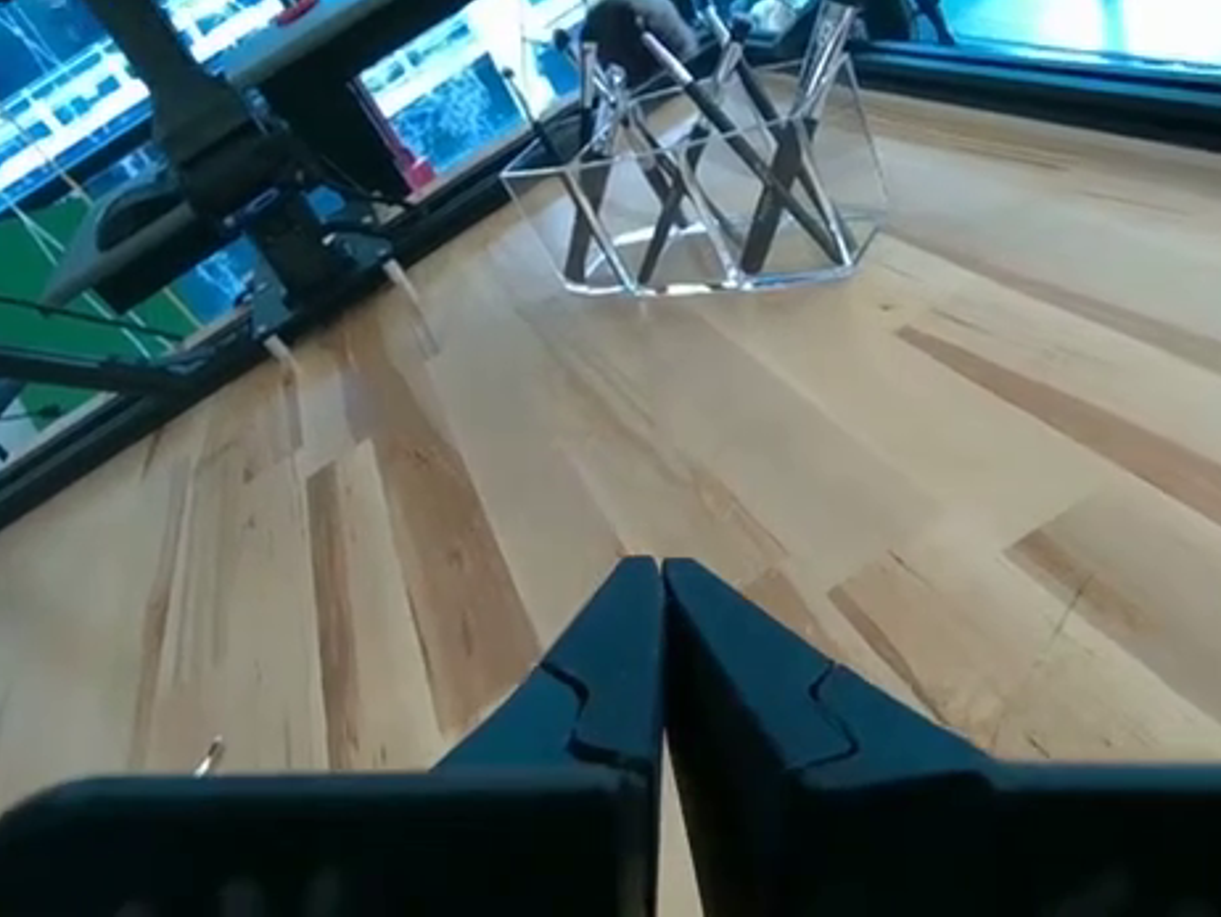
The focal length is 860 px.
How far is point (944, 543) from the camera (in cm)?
25.5
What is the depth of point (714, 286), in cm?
43.0
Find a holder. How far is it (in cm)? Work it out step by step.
Pixel: (688, 207)
Opposite edges: (681, 89), (707, 291)
Apparent size = √((707 - 681)² + (291 - 89)²) = 204 px
Physical size ≈ 9.7 cm
Depth = focal length · physical size / apparent size = 860 · 9.7 / 204 = 40.9 cm
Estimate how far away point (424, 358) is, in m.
0.53
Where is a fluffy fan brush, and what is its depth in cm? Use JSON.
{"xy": [635, 9], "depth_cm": 41.6}
